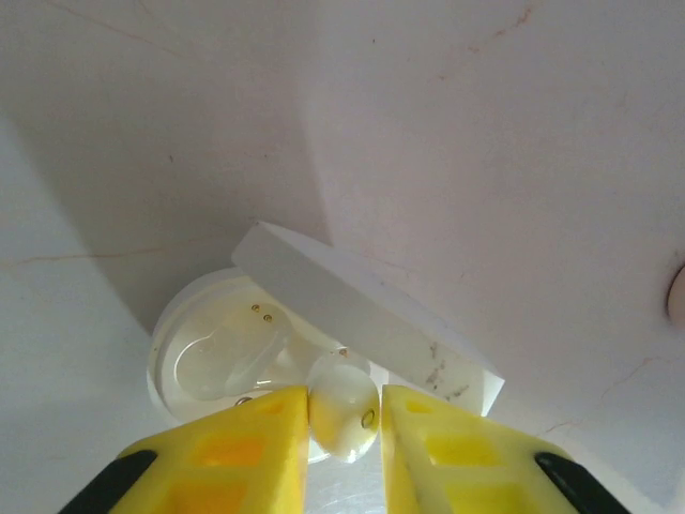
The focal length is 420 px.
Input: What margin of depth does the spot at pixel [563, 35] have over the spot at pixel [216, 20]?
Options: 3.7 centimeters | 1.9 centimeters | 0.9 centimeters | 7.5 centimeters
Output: 3.7 centimeters
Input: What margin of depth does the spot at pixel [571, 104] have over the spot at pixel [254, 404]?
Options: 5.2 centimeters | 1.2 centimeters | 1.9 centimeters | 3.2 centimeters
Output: 5.2 centimeters
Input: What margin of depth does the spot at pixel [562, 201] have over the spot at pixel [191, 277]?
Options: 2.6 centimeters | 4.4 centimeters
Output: 4.4 centimeters
